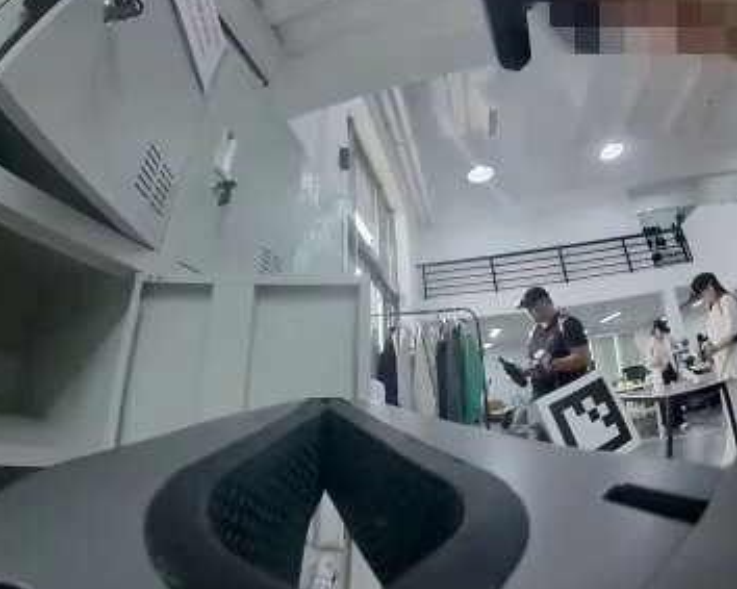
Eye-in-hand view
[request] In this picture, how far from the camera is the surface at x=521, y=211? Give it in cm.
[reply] Approximately 581.9 centimetres
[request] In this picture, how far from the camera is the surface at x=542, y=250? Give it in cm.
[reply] Approximately 577.2 centimetres
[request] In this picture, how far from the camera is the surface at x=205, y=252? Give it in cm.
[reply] Approximately 39.8 centimetres
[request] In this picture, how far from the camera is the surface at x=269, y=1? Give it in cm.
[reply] Approximately 104.4 centimetres
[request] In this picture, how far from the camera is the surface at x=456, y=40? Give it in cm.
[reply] Approximately 120.8 centimetres
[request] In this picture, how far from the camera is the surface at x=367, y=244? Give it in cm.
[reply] Approximately 385.3 centimetres
